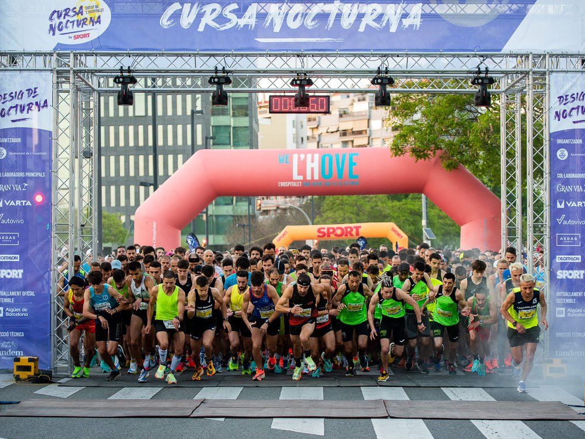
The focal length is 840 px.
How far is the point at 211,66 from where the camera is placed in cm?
1451

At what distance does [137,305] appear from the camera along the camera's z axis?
13141 mm

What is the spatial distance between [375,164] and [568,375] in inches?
371

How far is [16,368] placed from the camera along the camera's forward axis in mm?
13324

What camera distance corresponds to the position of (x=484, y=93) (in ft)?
48.6

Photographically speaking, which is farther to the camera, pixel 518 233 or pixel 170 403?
pixel 518 233

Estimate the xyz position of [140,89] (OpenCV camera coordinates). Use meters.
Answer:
(-2.85, -2.45, 15.72)

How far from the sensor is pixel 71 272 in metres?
14.3

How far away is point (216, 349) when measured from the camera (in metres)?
14.1

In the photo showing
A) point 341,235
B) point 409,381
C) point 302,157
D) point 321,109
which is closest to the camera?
point 409,381

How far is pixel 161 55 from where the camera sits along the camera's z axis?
14217 mm

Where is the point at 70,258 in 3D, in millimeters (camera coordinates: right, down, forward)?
(-3655, 639, 13783)

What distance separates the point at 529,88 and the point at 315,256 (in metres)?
4.64

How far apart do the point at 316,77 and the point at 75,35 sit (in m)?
4.30

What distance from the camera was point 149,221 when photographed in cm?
2249

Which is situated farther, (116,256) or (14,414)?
(116,256)

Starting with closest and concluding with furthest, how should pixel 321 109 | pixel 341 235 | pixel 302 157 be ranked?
pixel 321 109 < pixel 302 157 < pixel 341 235

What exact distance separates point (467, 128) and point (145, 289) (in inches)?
609

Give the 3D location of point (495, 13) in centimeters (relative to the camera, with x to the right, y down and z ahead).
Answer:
(344, -350, 1416)

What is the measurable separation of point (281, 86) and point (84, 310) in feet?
19.5

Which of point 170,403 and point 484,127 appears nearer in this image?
point 170,403

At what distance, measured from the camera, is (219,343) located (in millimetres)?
14133

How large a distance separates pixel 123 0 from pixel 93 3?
1.66 ft
